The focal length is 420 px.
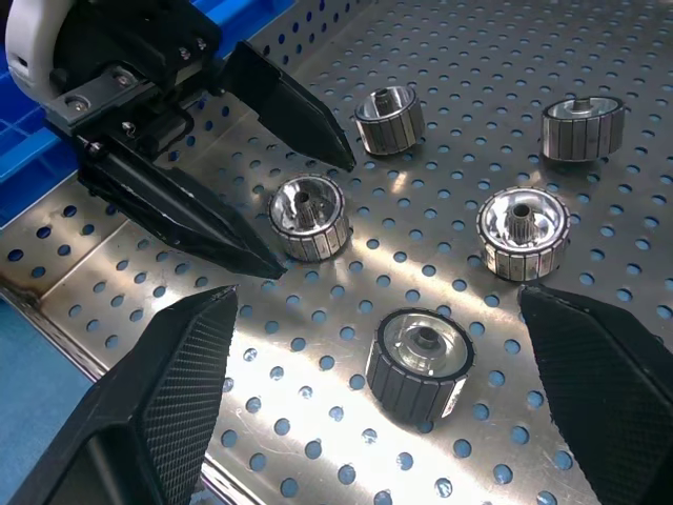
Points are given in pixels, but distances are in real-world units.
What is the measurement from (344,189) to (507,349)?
0.12 meters

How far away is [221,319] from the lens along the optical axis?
0.09 m

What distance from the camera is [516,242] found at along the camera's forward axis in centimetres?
18.6

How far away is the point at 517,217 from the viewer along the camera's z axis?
7.24 inches

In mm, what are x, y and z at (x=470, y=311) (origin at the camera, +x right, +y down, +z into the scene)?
(66, 28, 194)

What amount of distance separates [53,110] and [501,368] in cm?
19.5

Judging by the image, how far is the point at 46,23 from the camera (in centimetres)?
14.4

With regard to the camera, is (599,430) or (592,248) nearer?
(599,430)

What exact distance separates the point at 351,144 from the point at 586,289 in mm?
155

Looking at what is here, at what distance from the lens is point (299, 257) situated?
0.22 meters

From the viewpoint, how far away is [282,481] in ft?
0.53

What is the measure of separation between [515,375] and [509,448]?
0.03 m

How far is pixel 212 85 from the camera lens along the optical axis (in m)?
0.20

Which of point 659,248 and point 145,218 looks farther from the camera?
point 659,248

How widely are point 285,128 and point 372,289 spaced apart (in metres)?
0.09

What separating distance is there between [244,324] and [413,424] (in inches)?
3.50

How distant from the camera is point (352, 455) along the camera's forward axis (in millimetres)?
164

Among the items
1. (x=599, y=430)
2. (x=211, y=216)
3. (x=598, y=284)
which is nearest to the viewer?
(x=599, y=430)

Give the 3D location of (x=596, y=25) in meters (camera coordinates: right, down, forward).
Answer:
(0.206, -0.172, 0.315)

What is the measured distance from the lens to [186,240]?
0.501 ft

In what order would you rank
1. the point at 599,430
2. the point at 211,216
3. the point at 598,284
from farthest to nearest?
the point at 598,284 → the point at 211,216 → the point at 599,430

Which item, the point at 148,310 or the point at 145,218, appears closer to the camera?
the point at 145,218

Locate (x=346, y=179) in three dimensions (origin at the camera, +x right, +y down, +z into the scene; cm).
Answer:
(1.1, -4.3, 24.8)
